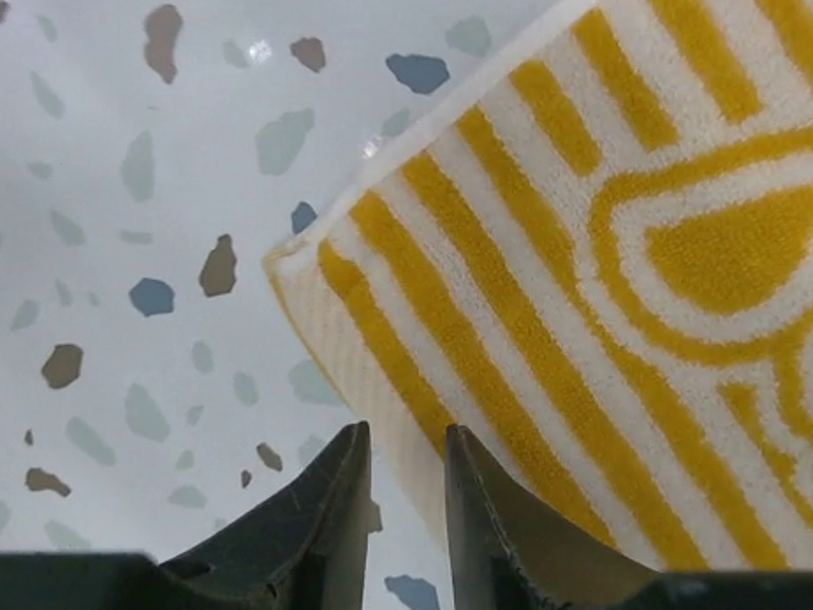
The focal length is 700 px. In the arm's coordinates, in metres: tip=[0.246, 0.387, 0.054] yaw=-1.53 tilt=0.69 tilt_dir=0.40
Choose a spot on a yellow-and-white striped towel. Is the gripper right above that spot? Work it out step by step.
Yellow-and-white striped towel: at (681, 245)
Going straight down, the gripper lands at: (443, 396)
Offset right in the image ≈ 0.056 m
Offset up in the image ≈ 0.041 m
Image right, in the arm's axes = (cos(yaw), sin(yaw)) = (cos(-1.53), sin(-1.53)) = (0.041, -0.999)
Image up, in the arm's axes = (-sin(yaw), cos(yaw)) = (0.999, 0.041)
Move = offset right × image right + offset up × image up = 0.056 × (0.041, -0.999) + 0.041 × (0.999, 0.041) = (0.043, -0.054) m
New position = tip + move = (0.246, 0.387) + (0.043, -0.054) = (0.289, 0.333) m
Distance to move = √(0.043² + (-0.054)²) = 0.069 m
Lined up (within 0.02 m)? 0.069 ≥ 0.02, so no
